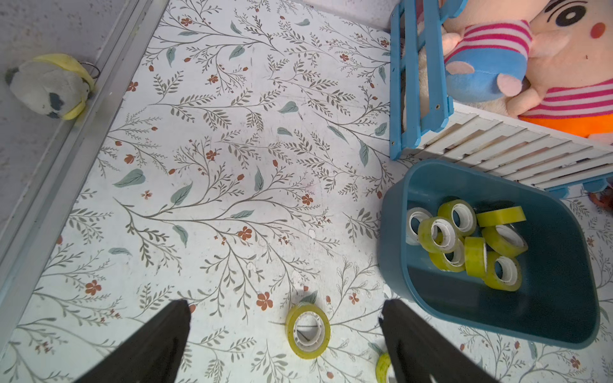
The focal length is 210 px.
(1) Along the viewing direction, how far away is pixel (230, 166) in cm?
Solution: Approx. 27.9 cm
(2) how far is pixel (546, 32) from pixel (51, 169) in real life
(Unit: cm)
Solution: Approx. 62.1 cm
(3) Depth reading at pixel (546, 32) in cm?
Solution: Approx. 25.7 cm
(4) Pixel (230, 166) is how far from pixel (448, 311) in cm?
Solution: Approx. 32.6 cm
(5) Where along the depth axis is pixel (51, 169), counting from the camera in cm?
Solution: Approx. 26.5 cm
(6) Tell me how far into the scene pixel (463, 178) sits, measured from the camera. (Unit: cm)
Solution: Approx. 28.0 cm
